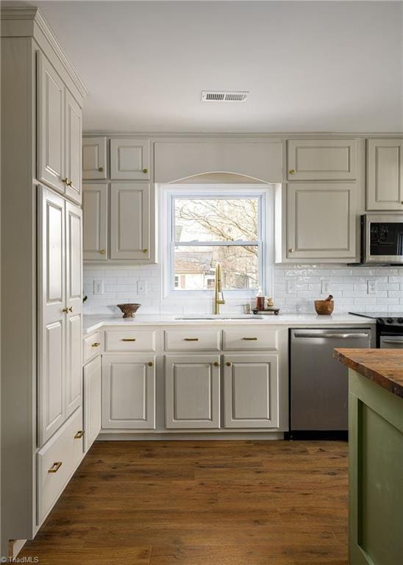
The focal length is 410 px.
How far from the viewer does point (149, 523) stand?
2.09m

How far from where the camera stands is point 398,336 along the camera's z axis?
311cm

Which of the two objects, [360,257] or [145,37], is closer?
[145,37]

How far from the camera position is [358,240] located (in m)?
3.47

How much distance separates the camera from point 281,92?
270 centimetres

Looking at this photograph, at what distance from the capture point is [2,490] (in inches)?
70.5

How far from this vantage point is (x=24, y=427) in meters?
1.79

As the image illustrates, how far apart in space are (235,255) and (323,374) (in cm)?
134

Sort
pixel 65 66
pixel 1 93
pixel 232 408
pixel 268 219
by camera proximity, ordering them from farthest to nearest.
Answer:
1. pixel 268 219
2. pixel 232 408
3. pixel 65 66
4. pixel 1 93

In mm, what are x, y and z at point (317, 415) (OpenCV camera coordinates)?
(894, 1025, 3145)

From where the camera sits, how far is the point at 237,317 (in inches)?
140

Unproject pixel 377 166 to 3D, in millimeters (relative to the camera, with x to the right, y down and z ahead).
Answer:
(1493, -982, 3451)

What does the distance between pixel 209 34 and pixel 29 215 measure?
4.19 feet

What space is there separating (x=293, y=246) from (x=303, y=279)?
438mm

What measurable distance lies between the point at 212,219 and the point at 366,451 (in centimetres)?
264

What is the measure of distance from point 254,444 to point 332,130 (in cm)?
261

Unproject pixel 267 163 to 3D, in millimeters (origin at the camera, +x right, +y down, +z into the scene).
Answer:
(556, -1003, 3439)

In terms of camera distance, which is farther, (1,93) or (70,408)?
(70,408)

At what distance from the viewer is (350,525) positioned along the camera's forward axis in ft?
5.53

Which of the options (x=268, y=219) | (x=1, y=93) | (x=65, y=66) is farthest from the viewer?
(x=268, y=219)

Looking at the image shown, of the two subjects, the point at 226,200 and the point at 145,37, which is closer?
the point at 145,37

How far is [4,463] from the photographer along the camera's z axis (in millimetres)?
1791

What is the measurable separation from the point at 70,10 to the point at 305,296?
110 inches
